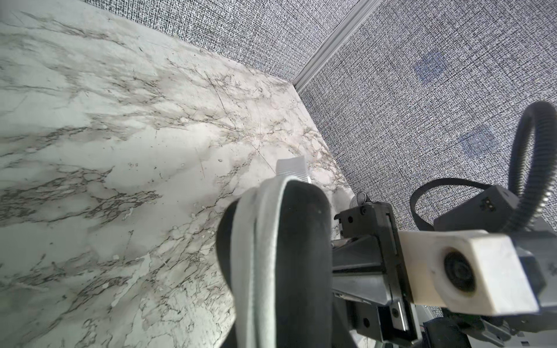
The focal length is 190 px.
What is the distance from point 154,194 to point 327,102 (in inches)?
26.40

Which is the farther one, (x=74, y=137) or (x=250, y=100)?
(x=250, y=100)

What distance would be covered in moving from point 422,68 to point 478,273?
2.243 feet

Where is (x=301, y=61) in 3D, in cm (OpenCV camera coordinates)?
(6.4, -40.1, 71.6)

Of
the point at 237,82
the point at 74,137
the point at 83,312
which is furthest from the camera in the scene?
the point at 237,82

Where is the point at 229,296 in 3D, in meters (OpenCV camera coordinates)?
(-0.069, 0.139, 0.243)

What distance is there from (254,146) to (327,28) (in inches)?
20.20

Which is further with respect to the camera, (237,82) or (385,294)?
(237,82)

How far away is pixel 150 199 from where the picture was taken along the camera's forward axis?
0.768 ft

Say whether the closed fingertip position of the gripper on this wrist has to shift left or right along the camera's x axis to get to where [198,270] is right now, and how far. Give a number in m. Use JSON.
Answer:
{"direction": "left", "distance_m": 0.102}

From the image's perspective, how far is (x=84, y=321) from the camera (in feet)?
0.525

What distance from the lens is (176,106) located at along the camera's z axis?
32.5 cm

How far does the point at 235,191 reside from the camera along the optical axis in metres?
0.323

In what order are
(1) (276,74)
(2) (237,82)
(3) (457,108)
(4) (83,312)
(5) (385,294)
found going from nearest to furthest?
(5) (385,294) < (4) (83,312) < (2) (237,82) < (3) (457,108) < (1) (276,74)

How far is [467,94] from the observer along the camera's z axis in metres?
0.532

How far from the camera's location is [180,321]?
0.657 feet

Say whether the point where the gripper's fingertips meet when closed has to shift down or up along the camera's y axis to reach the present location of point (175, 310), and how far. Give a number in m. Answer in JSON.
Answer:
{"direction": "down", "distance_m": 0.079}

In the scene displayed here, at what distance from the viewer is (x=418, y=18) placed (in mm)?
567

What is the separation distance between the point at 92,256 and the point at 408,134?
0.749 meters

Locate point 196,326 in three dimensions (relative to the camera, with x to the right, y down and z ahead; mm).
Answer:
(-94, 149, 207)

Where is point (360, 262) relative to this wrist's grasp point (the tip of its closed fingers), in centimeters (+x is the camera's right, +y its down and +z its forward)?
(5.1, 0.4, 3.8)

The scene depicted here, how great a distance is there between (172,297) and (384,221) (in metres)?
0.220

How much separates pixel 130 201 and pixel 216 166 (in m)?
0.127

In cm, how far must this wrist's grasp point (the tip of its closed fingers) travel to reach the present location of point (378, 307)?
9.2

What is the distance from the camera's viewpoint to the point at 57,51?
0.789 feet

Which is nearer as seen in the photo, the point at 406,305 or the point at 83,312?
the point at 406,305

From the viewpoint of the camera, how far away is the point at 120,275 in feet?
0.614
